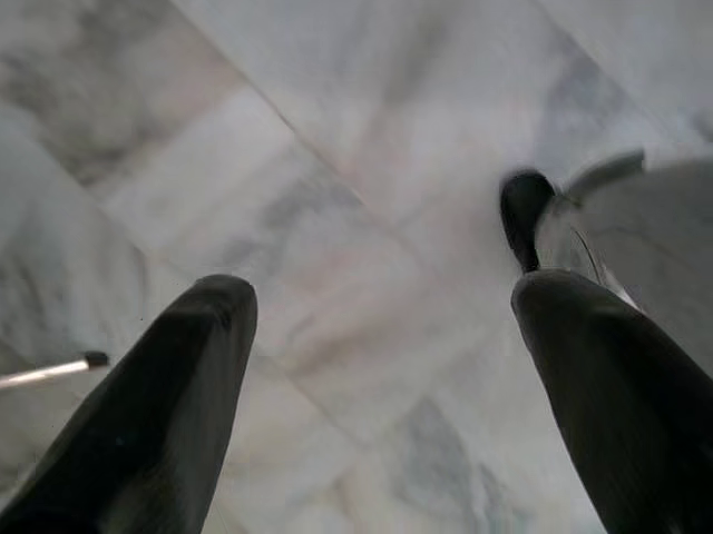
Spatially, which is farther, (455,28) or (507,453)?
(507,453)

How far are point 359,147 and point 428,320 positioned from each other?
0.252 meters

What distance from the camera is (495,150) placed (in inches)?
22.34

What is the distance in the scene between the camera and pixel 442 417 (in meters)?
0.644

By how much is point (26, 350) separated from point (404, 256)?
685 mm

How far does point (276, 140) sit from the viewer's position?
0.608 meters

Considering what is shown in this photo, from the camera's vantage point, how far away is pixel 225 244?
0.649 metres

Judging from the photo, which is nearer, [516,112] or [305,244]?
[516,112]

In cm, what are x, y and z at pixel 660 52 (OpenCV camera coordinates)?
(34.3, -25.3, 52.1)

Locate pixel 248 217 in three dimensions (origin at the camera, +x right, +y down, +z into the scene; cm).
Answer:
(-16.1, -7.5, 63.5)

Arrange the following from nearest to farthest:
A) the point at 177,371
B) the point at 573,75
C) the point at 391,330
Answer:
the point at 177,371 < the point at 573,75 < the point at 391,330

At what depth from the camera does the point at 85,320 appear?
734 mm

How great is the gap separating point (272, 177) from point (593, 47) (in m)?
0.429

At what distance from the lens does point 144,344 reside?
0.223ft

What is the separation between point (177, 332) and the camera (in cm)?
7.0

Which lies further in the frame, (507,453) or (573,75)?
(507,453)

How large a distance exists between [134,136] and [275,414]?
460 mm

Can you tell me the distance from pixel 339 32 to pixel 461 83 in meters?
0.169

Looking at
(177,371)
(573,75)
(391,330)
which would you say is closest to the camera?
(177,371)

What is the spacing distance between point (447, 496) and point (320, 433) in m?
0.209

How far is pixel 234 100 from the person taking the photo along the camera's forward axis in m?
0.607

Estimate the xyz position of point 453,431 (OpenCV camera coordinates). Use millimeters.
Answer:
(129, 230, 646)

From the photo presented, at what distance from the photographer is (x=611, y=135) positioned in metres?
0.544
